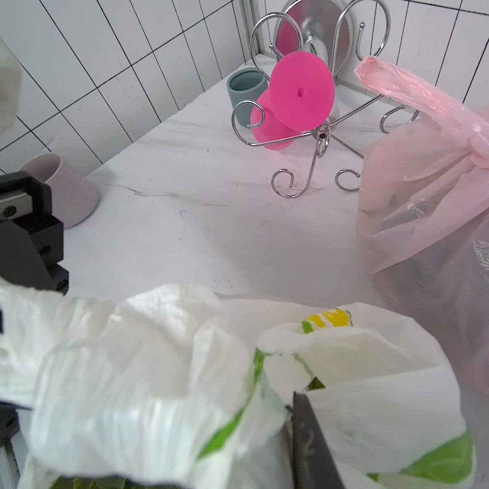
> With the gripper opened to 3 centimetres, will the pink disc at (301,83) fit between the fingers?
nope
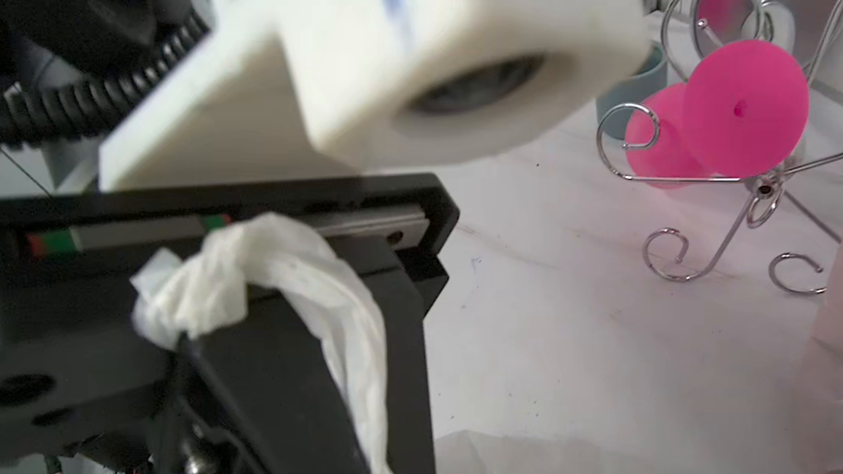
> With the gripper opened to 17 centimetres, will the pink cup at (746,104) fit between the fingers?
yep
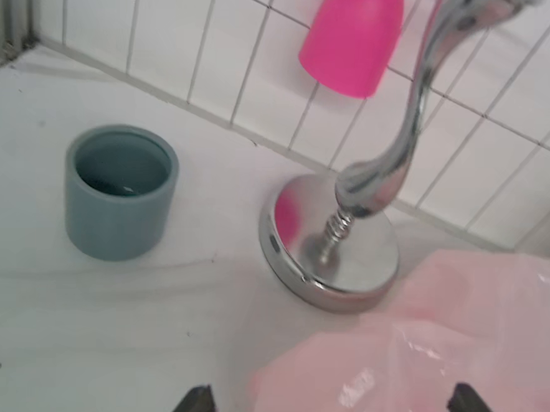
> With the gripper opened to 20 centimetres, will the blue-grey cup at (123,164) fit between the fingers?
yep
